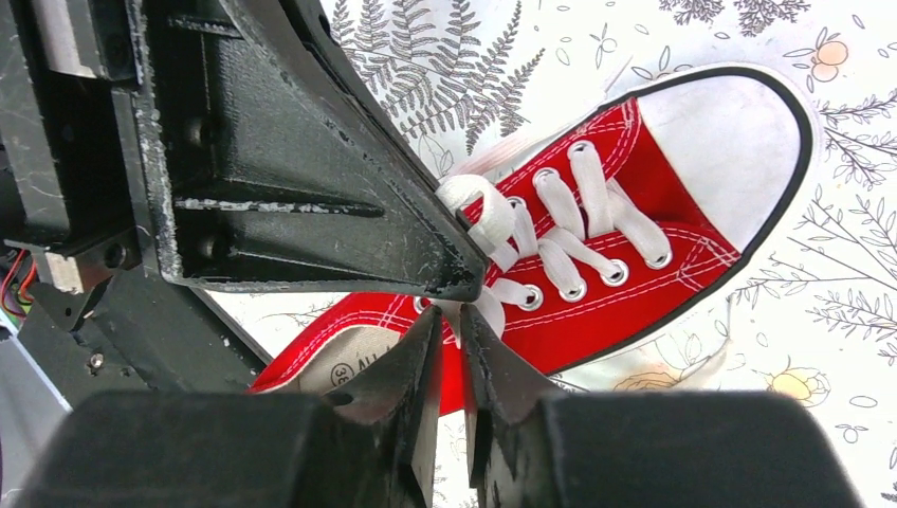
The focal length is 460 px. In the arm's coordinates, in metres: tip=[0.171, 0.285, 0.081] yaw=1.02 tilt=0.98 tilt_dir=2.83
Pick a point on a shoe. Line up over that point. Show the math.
Shoe: pixel (640, 212)
Spot straight below the gripper: (505, 306)
Error right in the picture ≈ 0.060 m
Error up in the picture ≈ 0.034 m
Picture right, in the arm's axes = (cos(yaw), sin(yaw)) = (cos(1.02), sin(1.02)) = (0.523, 0.852)
Picture up, in the arm's axes = (-sin(yaw), cos(yaw)) = (-0.852, 0.523)
Move = error right × picture right + error up × picture up = 0.060 × (0.523, 0.852) + 0.034 × (-0.852, 0.523) = (0.002, 0.069) m
New position = tip + move = (0.171, 0.285) + (0.002, 0.069) = (0.173, 0.354) m
Length of the move = √(0.002² + 0.069²) = 0.069 m
Lined up before moving (within 0.02 m)? 0.069 ≥ 0.02, so no
